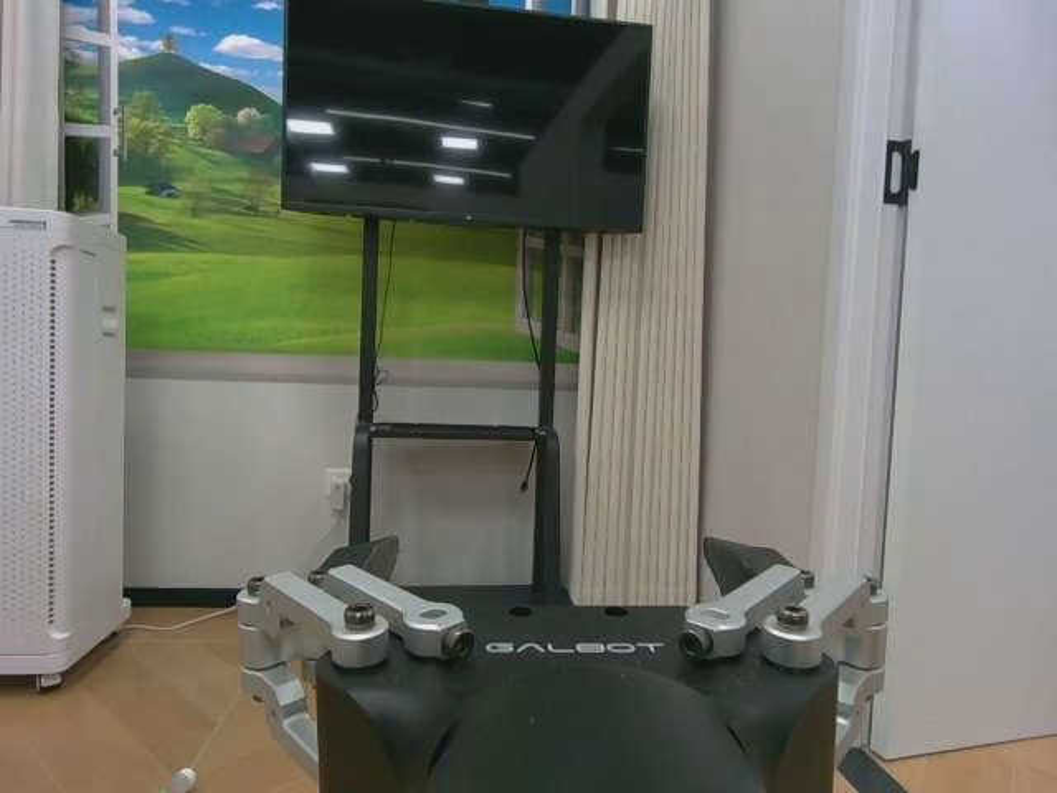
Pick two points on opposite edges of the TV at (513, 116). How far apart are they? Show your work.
Real size ≈ 94.1 cm
Edge pixels: (284, 103), (645, 124)
Size in the image = √((645 − 284)² + (124 − 103)²) = 362 px
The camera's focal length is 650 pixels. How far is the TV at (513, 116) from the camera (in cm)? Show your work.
Distance from the camera = focal length × real size ÷ size in the image = 650 × 94.1 ÷ 362 = 169.0 cm
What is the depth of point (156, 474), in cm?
191.4
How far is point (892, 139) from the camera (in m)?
1.29
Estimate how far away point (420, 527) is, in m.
2.01
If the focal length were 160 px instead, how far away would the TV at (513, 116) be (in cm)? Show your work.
Distance from the camera = focal length × real size ÷ size in the image = 160 × 94.1 ÷ 362 = 41.6 cm
